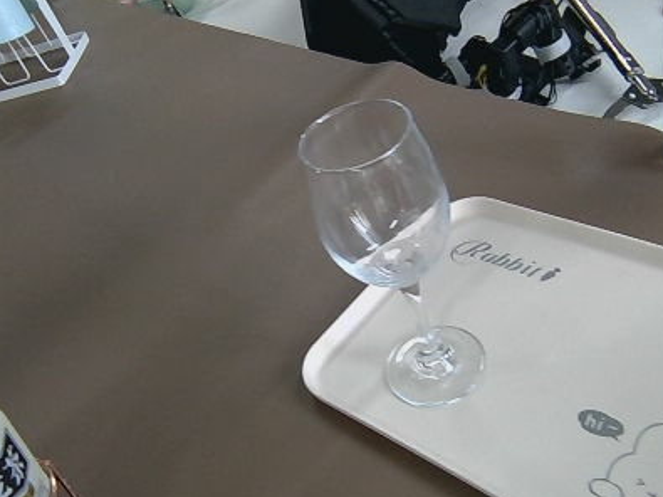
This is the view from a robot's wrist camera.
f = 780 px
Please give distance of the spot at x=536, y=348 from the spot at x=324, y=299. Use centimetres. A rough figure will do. About 18 cm, straight-line.
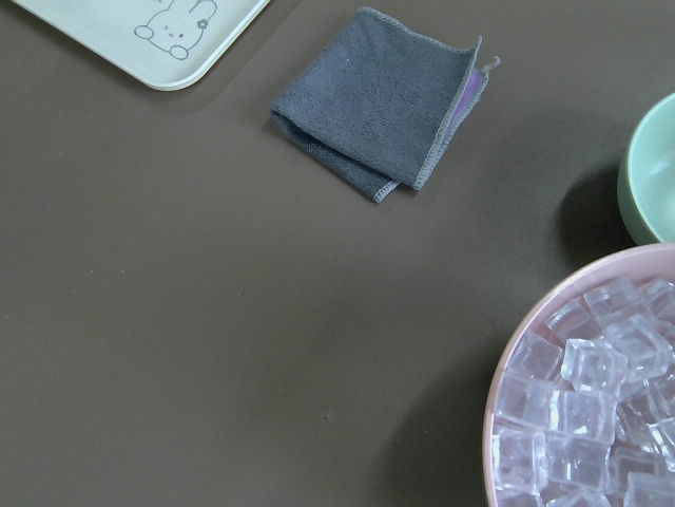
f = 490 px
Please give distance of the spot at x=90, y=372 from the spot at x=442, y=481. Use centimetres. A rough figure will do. About 24 cm, straight-line.
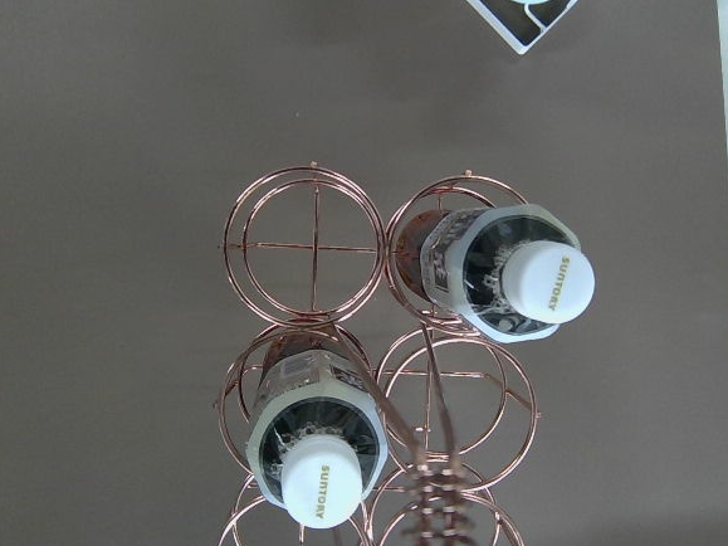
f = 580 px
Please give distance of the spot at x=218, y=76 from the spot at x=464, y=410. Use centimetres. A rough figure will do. About 37 cm, straight-line.
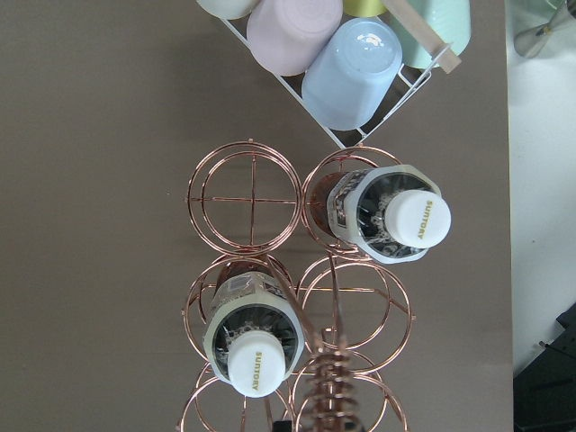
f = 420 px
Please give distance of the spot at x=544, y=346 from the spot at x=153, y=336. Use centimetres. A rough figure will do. About 53 cm, straight-line.
